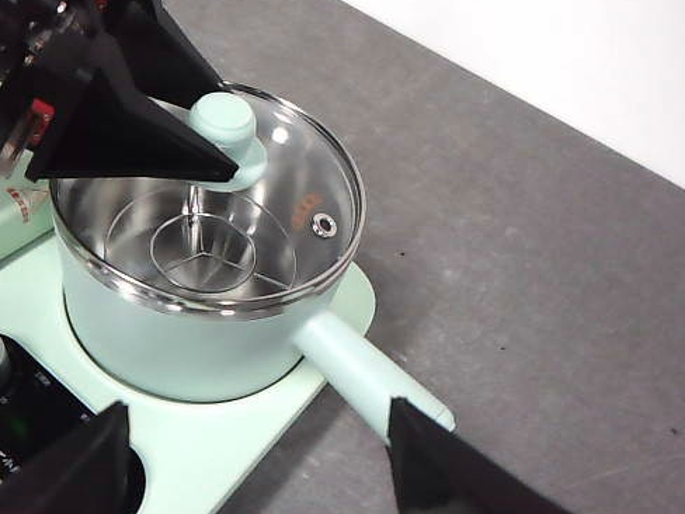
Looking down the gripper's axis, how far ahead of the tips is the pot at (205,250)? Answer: The pot at (205,250) is 8.7 inches ahead.
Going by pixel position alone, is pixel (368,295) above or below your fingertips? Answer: In the picture, pixel (368,295) is above the fingertips.
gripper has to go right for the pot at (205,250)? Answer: nope
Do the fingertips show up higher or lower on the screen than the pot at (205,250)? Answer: The fingertips are lower in the picture.
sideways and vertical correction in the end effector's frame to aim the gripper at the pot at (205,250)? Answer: Go 1.1 inches to the left and 1.7 inches down.
